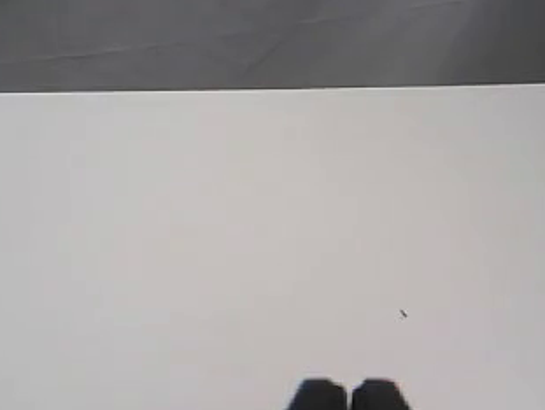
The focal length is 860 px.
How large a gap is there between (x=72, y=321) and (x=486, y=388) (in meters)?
0.191

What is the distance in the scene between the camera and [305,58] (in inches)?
43.33

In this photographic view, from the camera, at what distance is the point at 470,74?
41.60 inches

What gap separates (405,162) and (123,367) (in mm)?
229

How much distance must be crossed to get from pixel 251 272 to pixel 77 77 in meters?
0.797

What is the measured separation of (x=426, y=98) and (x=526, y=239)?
0.174 meters

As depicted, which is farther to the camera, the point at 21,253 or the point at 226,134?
the point at 226,134

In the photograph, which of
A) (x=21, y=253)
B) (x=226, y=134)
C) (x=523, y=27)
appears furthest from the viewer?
(x=523, y=27)

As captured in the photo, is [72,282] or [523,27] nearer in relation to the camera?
[72,282]

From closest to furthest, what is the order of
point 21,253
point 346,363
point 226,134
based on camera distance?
point 346,363 → point 21,253 → point 226,134

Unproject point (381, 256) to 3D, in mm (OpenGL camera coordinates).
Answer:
(57, -27, -445)

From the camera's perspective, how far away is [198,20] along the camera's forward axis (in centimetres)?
110.9

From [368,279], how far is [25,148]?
0.804 feet

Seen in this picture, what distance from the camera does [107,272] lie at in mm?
442

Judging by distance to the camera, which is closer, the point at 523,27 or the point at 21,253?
the point at 21,253

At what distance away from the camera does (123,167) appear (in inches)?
20.90

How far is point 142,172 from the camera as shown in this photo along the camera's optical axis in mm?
524

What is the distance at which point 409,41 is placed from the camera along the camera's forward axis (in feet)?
3.473

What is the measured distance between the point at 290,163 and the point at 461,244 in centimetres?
12.8

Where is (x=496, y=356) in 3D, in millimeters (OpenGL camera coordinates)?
(100, -67, -376)

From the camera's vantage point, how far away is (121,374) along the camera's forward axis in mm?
377

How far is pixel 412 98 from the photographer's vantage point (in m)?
0.599

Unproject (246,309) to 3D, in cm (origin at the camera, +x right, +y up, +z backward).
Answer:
(-1.3, -5.0, -41.2)
